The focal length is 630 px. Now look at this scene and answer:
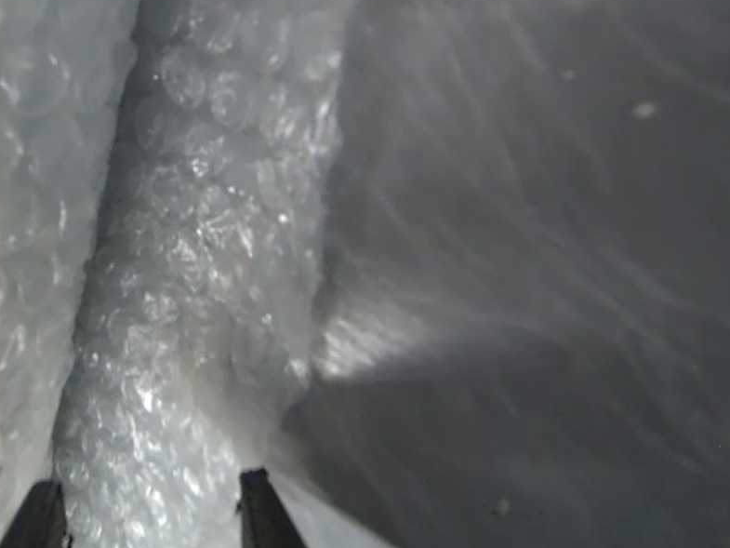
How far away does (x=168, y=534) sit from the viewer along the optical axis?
126 mm

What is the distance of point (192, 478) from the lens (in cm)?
12.0

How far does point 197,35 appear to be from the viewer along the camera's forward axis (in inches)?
3.70

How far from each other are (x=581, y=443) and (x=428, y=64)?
48 mm

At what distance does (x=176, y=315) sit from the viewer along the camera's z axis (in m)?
0.112

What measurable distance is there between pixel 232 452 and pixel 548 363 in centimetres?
5.4

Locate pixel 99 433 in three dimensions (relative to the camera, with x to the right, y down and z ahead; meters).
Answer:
(-0.055, 0.032, 0.127)

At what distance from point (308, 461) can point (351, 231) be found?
0.038m

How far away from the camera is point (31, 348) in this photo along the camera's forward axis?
96 millimetres

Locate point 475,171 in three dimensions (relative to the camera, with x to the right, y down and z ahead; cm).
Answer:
(1.3, -1.3, 8.9)

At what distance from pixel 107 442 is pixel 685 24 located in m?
0.114

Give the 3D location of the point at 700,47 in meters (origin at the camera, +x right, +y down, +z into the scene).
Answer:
(0.033, -0.023, 0.078)

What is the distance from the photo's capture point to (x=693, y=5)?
0.077 m

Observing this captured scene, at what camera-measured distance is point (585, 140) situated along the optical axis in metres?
0.084

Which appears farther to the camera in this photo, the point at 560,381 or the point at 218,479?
the point at 218,479

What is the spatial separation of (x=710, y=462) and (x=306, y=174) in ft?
0.181

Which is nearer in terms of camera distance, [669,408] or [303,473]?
[669,408]

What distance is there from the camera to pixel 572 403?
0.094 m

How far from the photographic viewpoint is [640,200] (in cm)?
8.5
